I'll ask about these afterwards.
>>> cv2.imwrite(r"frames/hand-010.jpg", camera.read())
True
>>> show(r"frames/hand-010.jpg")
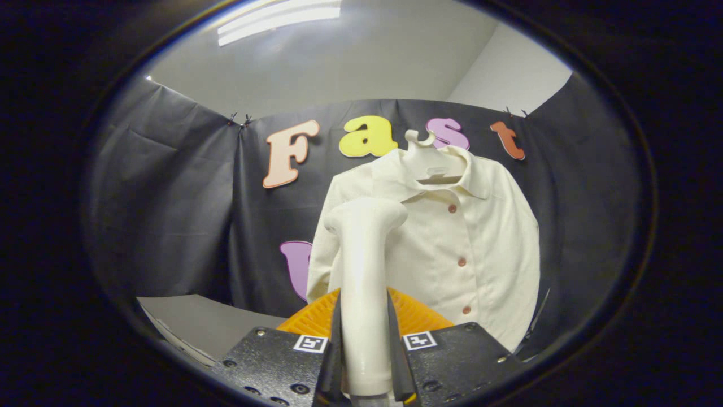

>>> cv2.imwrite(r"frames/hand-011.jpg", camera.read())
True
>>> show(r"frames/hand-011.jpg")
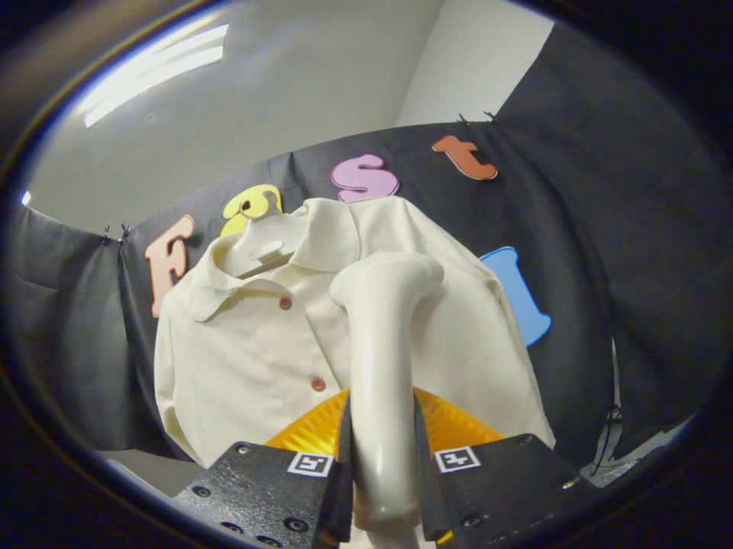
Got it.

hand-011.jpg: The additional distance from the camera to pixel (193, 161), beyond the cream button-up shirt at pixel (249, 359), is 51.8in.
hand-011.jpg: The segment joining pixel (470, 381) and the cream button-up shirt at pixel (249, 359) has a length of 8.5in.
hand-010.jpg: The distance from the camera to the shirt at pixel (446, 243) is 10.0in.
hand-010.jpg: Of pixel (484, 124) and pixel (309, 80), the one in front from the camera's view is pixel (484, 124).
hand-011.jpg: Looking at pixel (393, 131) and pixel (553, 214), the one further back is pixel (393, 131).
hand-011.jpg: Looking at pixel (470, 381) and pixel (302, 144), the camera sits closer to pixel (470, 381).
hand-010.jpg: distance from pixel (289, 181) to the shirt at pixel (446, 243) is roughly 24.0in
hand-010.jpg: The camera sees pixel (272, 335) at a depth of 2.3in.
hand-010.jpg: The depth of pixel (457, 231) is 10.2in.
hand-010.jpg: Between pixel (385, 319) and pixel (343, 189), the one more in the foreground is pixel (385, 319).
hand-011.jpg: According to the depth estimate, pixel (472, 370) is 8.1in from the camera.
